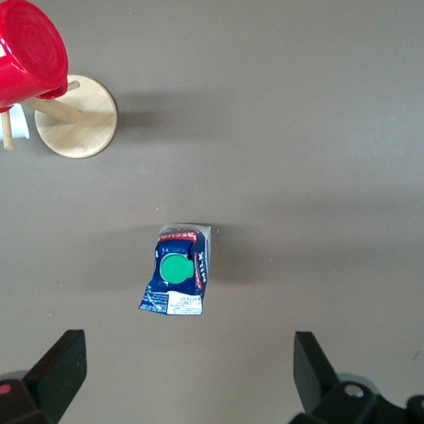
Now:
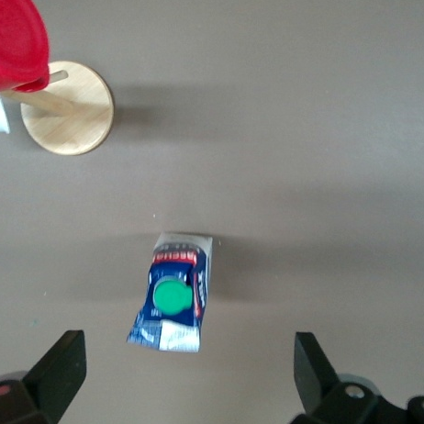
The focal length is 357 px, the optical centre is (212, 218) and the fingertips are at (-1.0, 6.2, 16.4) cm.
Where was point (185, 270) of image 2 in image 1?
[187, 246]
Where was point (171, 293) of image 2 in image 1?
[176, 265]
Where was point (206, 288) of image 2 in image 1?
[206, 268]
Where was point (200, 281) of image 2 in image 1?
[200, 260]
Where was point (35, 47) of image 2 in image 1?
[57, 61]
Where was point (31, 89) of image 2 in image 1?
[53, 96]
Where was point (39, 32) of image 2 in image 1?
[60, 49]
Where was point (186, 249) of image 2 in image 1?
[187, 230]
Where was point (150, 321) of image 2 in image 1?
[158, 293]
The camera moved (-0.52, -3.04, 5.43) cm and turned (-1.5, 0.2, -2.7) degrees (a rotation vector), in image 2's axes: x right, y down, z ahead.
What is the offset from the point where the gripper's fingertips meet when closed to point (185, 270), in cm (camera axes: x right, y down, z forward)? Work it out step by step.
Same point in image 1: (187, 246)
Lens distortion: small
With the camera's turn undone = (187, 246) rotated by (1.5, -0.2, 2.7) degrees = (185, 235)
Disparity in y = 235 - 270 = -35 px
Pixels from centre = 235 - 218 = 17 px
Depth = (focal length * move down - pixels from centre * move ahead) / disparity = (357 * (-3.04) - 17 * 5.43) / (-35) = (-1085.28 - 92.31) / (-35) = -1177.59 / (-35) = 33.6 cm
Right of the camera = (x - centre x) * depth / focal length = (185 - 212) * 33.6 / 357 = -2.5 cm
Down from the camera = (y - centre y) * depth / focal length = (270 - 218) * 33.6 / 357 = 4.9 cm
From the fingertips = (right, down, depth) - fingertips = (-2.5, 4.9, 33.6) - (-1.0, 6.2, 16.4) = (-1.5, -1.3, 17.2) cm
Is that point where the fingertips would close? no
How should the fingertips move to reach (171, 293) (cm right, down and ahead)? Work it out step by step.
Same point in image 1: (176, 265)
Lens distortion: small
With the camera's turn undone = (176, 265) rotated by (1.5, -0.2, 2.7) degrees = (173, 254)
Disparity in y = 254 - 293 = -39 px
Pixels from centre = 254 - 218 = 36 px
Depth = (focal length * move down - pixels from centre * move ahead) / disparity = (357 * (-3.04) - 36 * 5.43) / (-39) = (-1085.28 - 195.48) / (-39) = -1280.76 / (-39) = 32.8 cm
Right of the camera = (x - centre x) * depth / focal length = (171 - 212) * 32.8 / 357 = -3.8 cm
Down from the camera = (y - centre y) * depth / focal length = (293 - 218) * 32.8 / 357 = 6.9 cm
From the fingertips = (right, down, depth) - fingertips = (-3.8, 6.9, 32.8) - (-1.0, 6.2, 16.4) = (-2.8, 0.7, 16.4) cm
Is that point where the fingertips would close? no
